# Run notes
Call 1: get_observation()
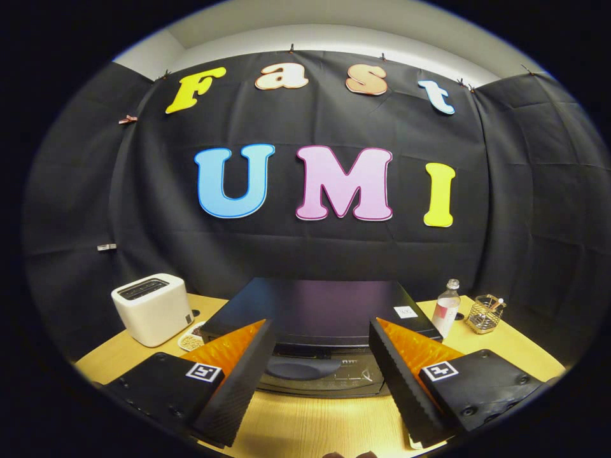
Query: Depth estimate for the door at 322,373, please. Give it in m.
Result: Roughly 0.177 meters from the viewpoint.
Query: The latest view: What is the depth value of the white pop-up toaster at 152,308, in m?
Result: Approximately 0.341 meters.
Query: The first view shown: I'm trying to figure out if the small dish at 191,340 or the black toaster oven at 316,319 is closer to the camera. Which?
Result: the black toaster oven
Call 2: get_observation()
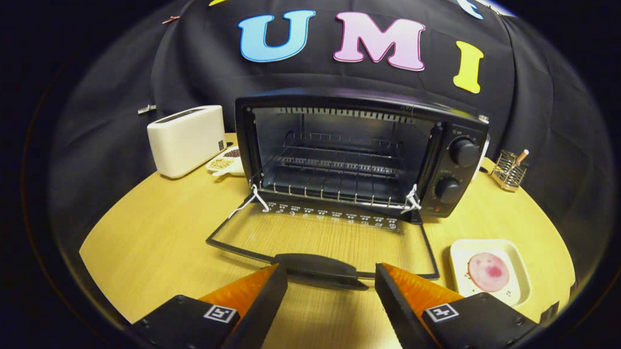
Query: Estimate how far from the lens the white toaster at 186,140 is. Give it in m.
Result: 0.388 meters, roughly.
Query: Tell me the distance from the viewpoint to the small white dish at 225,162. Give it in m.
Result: 0.445 meters from the camera.
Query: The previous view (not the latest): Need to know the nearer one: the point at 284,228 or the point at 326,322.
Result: The point at 326,322, by the look of it.
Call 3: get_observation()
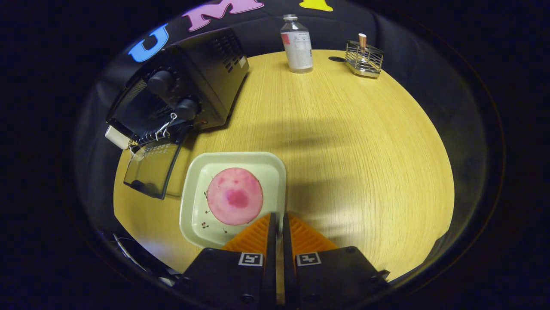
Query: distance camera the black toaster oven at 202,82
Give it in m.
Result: Estimated at 0.134 meters.
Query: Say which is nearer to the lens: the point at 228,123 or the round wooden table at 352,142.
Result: the round wooden table at 352,142
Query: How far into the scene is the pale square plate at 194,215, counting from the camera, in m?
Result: The depth is 0.168 meters.
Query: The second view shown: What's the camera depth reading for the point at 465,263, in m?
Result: The camera is 0.171 meters from the point at 465,263.
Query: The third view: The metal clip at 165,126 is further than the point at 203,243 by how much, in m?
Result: My estimate is 0.044 meters.
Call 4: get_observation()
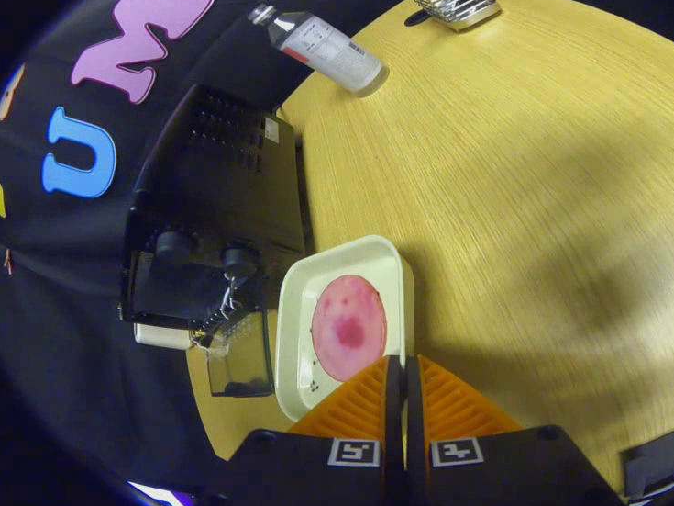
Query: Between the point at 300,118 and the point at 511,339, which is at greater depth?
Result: The point at 300,118, I'd say.
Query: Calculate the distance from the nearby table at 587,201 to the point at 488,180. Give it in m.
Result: It's about 0.073 meters.
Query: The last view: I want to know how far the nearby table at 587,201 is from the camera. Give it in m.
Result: Somewhere near 0.129 meters.
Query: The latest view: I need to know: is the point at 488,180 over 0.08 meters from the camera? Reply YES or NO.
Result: YES
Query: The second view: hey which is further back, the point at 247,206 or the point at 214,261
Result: The point at 247,206 is farther.
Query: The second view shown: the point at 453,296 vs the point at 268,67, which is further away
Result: It would be the point at 268,67.
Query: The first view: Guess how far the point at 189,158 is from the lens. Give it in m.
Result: Looks like 0.706 meters.
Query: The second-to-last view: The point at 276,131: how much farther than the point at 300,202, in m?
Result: Depth difference is 0.048 meters.
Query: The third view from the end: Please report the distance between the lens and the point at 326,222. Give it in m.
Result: About 0.268 meters from the camera.
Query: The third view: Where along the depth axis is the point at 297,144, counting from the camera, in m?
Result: Roughly 0.186 meters.
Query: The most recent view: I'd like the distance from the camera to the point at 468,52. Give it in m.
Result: That's 0.215 meters.
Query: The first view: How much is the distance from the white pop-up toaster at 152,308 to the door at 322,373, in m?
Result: I'd say 0.402 meters.
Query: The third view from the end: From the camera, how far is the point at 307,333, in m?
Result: I'd estimate 0.123 meters.
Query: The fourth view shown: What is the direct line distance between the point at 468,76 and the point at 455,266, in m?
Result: I'd say 0.202 meters.
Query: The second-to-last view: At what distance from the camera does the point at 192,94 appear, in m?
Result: About 0.139 meters.
